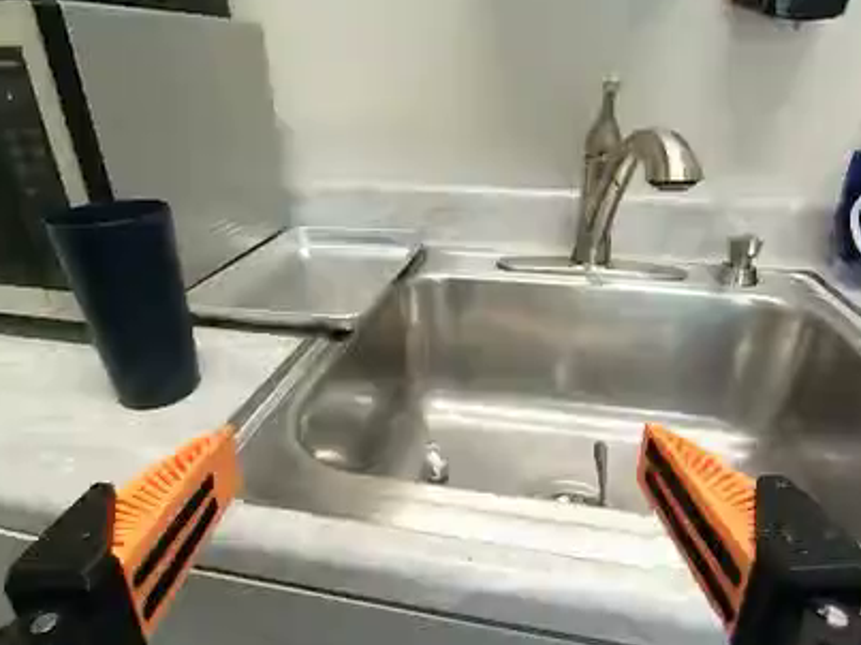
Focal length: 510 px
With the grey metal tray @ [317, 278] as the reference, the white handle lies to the right in the picture.
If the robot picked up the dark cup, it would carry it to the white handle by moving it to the right in the frame.
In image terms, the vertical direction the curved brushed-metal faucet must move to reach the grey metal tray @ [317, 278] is down.
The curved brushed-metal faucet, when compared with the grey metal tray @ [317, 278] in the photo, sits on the right.
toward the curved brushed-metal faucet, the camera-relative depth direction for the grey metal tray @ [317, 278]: closer
